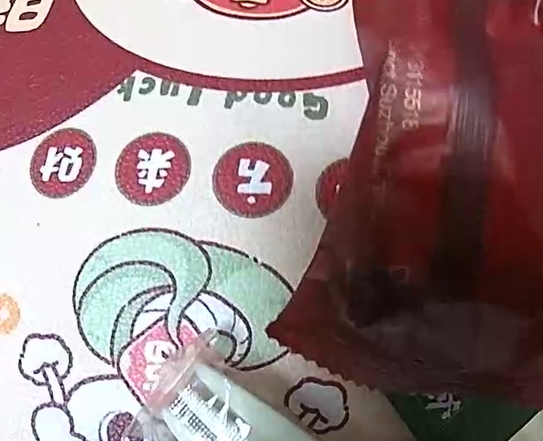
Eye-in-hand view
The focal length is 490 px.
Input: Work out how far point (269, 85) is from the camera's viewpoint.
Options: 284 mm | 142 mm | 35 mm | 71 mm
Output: 142 mm
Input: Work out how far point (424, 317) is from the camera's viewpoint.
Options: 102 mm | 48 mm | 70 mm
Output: 102 mm
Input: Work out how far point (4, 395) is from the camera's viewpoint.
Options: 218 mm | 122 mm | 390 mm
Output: 122 mm
